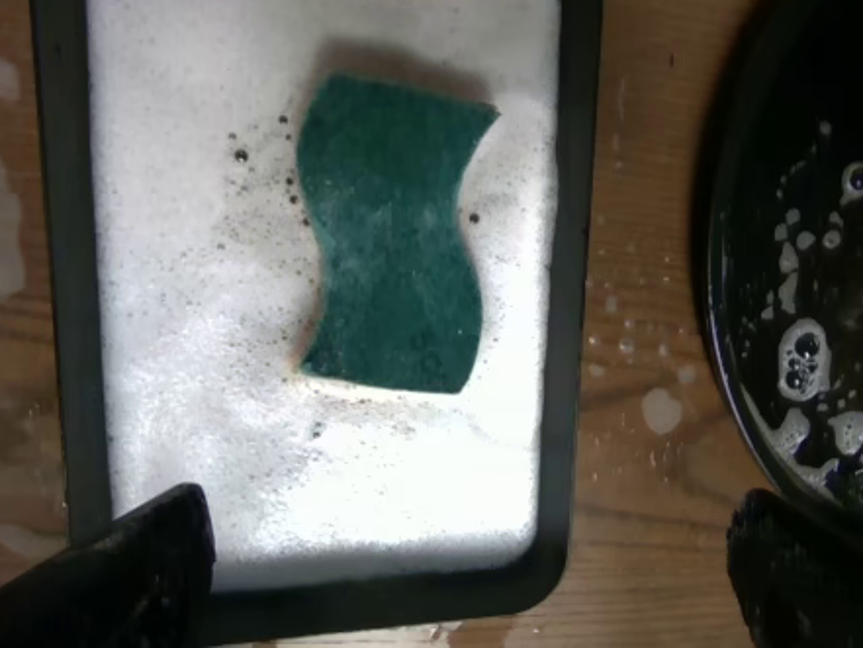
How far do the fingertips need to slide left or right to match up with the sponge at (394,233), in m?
From here, 0.028 meters to the left.

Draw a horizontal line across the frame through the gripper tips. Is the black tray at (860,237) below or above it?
In the frame, the black tray at (860,237) is above the gripper tips.

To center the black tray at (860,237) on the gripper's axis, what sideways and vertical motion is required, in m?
The gripper should go 0.188 meters to the right and 0.037 meters down.

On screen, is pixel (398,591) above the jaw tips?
No.

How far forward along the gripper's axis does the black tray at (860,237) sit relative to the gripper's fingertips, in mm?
About 218 millimeters along the axis.

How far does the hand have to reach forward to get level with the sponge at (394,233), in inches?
Still 5.7 inches.

